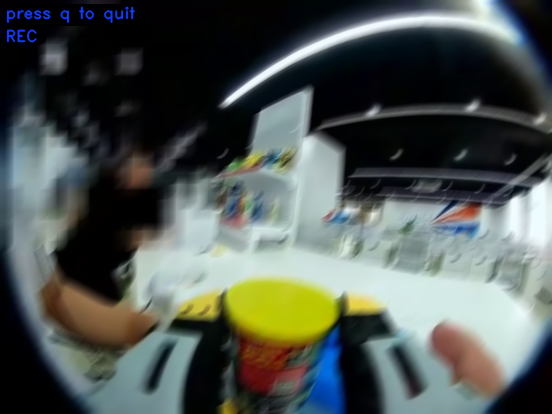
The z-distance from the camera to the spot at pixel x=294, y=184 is 1309 mm.
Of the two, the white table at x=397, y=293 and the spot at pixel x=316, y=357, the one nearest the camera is the spot at pixel x=316, y=357.
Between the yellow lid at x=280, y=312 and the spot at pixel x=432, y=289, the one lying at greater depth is the spot at pixel x=432, y=289.
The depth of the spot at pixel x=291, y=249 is 1275 mm.
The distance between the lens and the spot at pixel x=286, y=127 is 1456 mm.
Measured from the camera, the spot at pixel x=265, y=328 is 70 mm away.
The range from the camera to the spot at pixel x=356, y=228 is 2583 mm.
